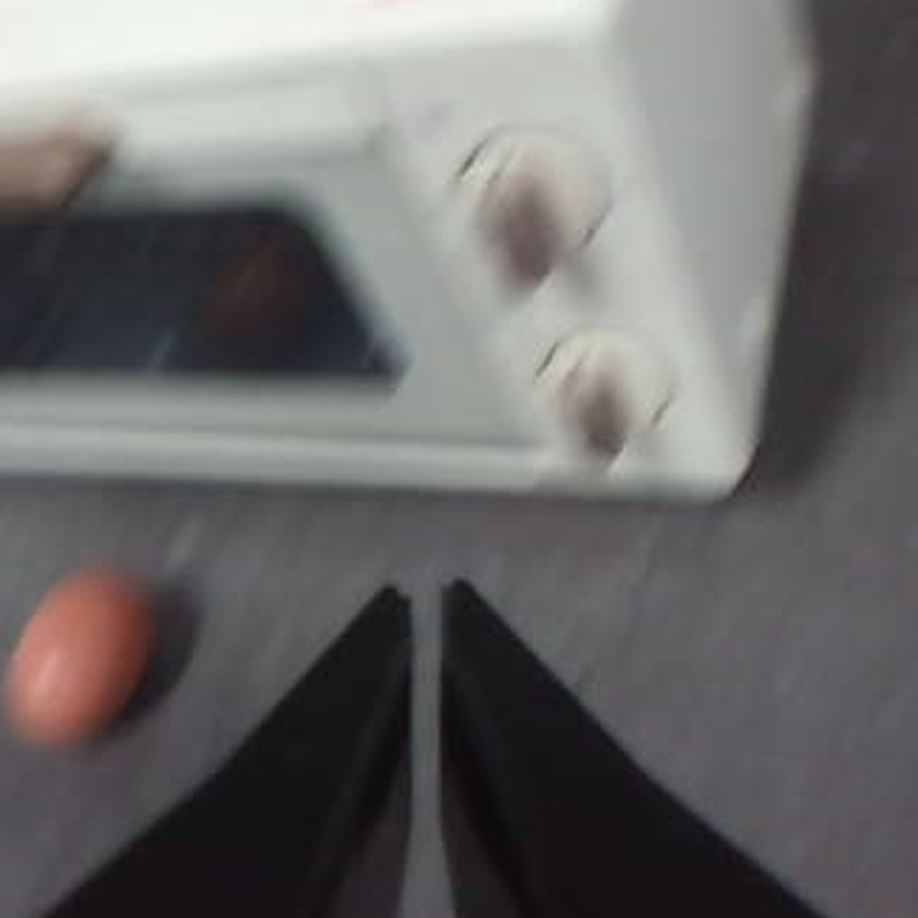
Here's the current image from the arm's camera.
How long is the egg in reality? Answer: 2.5 in
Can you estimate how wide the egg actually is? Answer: 1.7 in
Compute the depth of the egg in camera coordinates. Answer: 16.5 in
